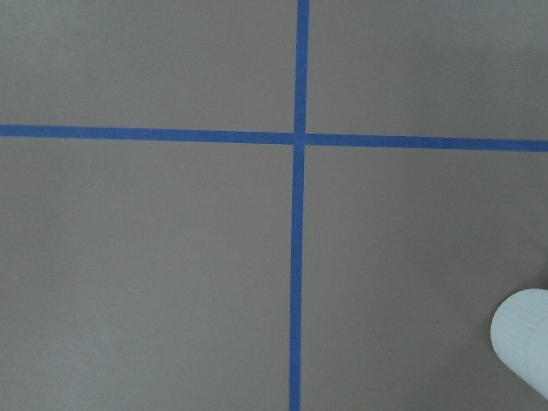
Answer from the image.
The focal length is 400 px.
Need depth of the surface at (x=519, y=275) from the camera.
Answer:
336 millimetres
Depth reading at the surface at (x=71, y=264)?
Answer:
352 millimetres
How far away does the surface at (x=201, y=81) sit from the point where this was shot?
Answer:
342 millimetres
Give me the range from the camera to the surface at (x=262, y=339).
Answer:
348 millimetres
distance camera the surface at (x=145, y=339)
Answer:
352 millimetres
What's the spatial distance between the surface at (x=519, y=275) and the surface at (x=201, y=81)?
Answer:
316 millimetres
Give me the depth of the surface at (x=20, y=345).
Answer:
357 millimetres
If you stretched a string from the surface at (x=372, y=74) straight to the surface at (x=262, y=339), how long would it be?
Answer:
246 millimetres
